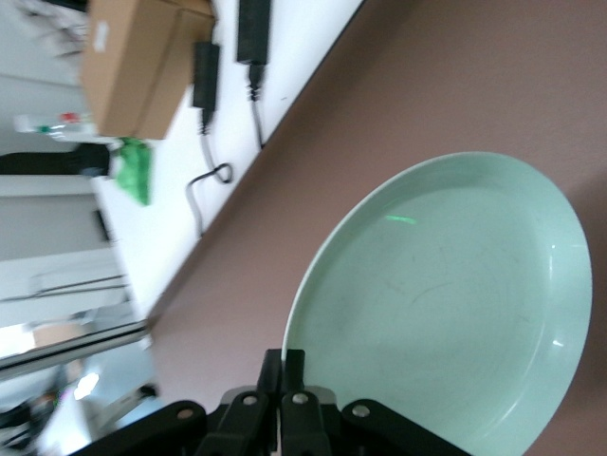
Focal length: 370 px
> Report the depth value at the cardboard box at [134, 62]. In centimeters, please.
58.0 centimeters
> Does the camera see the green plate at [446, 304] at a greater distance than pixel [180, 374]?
No
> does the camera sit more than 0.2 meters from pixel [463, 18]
Yes
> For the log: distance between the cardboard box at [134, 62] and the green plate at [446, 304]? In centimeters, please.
60.4 centimeters
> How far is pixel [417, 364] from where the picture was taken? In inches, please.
7.7 inches
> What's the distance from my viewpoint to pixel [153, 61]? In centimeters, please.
59.2 centimeters
